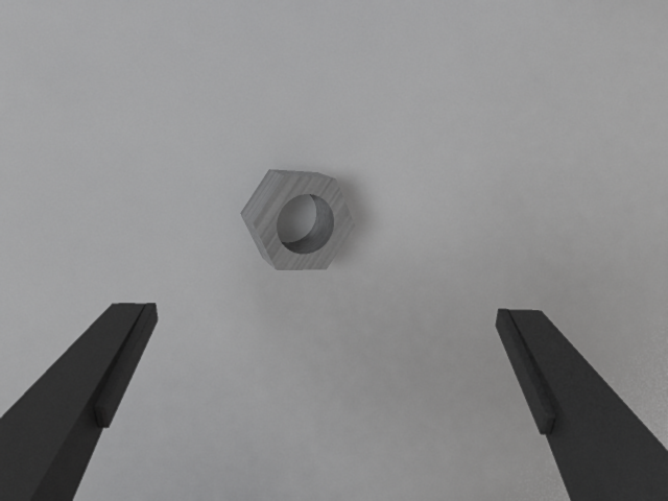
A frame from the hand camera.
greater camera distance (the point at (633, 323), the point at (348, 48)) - the point at (633, 323)
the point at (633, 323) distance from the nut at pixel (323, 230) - 5.9 inches
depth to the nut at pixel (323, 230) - 6.8 inches
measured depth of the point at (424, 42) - 7.0 inches
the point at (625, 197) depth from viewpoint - 8.9 inches
